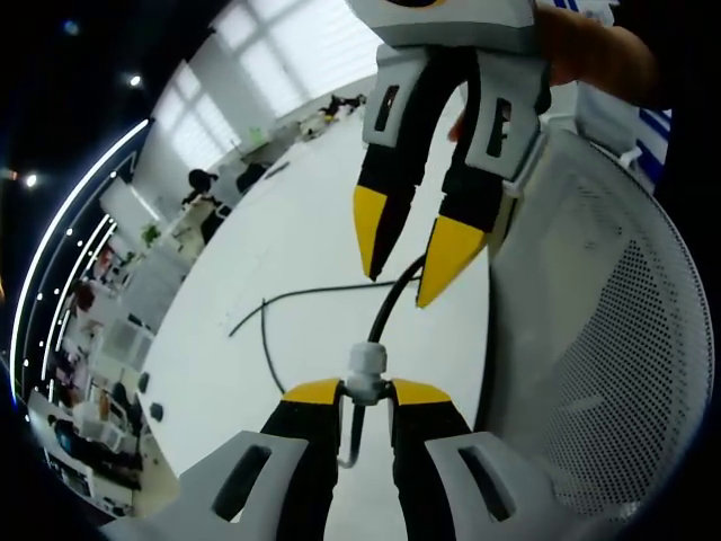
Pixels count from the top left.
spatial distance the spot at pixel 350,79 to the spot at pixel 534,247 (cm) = 227.6
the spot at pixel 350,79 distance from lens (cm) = 166.2
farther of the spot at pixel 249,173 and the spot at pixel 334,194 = spot at pixel 249,173
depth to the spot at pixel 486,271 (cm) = 33.2
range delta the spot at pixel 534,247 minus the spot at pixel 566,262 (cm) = 5.4
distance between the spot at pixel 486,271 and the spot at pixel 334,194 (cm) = 49.9
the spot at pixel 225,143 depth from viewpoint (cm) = 240.9
